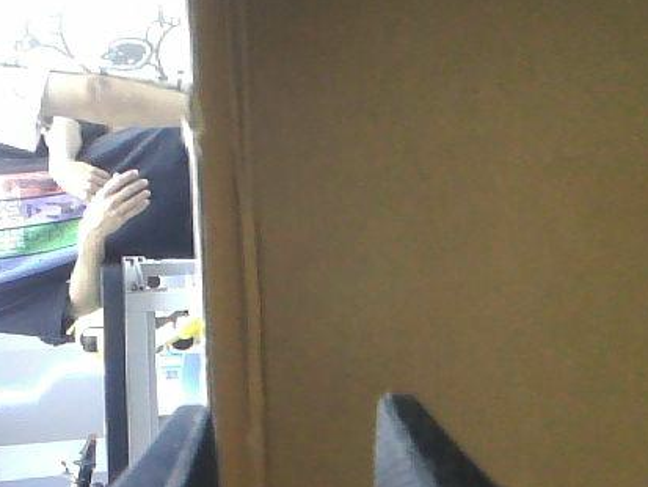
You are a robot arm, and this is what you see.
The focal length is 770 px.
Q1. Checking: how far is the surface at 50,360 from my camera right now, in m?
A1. 4.2 m

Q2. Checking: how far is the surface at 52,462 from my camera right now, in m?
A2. 4.2 m

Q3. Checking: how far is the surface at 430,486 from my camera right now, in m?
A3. 0.1 m

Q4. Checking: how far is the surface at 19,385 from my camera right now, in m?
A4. 4.1 m

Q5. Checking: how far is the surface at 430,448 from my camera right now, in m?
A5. 0.1 m

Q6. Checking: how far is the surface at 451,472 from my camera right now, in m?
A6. 0.1 m

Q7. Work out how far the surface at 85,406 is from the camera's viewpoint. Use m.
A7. 4.2 m

